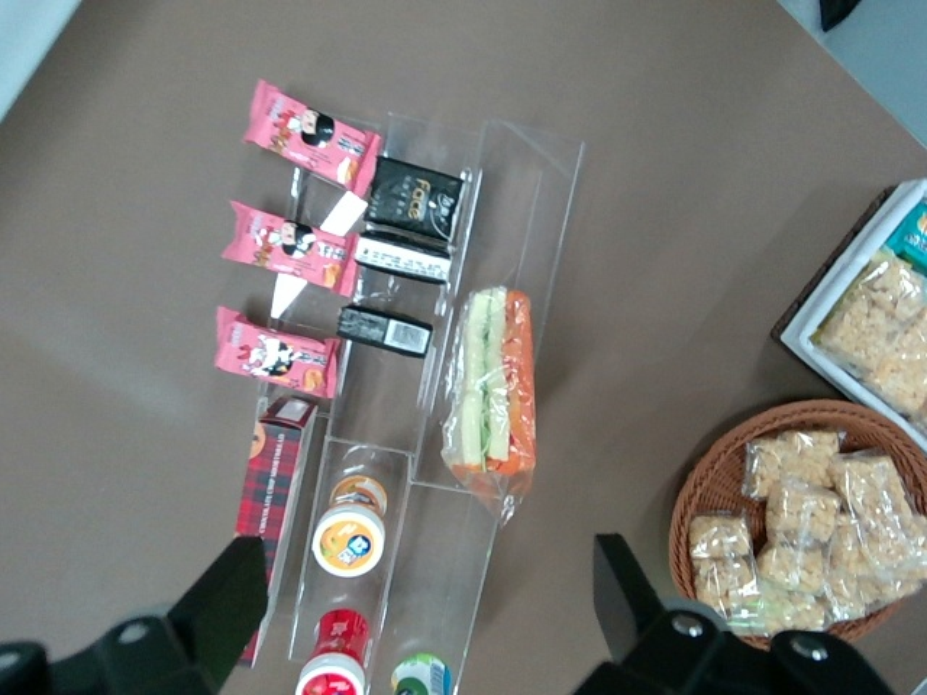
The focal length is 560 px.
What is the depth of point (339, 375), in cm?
56.9
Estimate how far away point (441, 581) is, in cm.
61.6
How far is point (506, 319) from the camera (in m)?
0.402
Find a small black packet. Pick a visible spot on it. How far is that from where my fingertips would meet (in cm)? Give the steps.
Where the fingertips would meet: pixel (434, 540), depth ≈ 15.5 cm
Small black packet: pixel (413, 199), depth ≈ 44.1 cm
Ahead = object depth - fingertip depth = 44.1 - 15.5 = 28.6 cm
Right of the fingertips ≈ -3.5 cm
Down from the fingertips ≈ -17.1 cm
Total distance = √(ahead² + right² + down²) = √(28.6² + (-3.5)² + (-17.1)²) = 33.5 cm
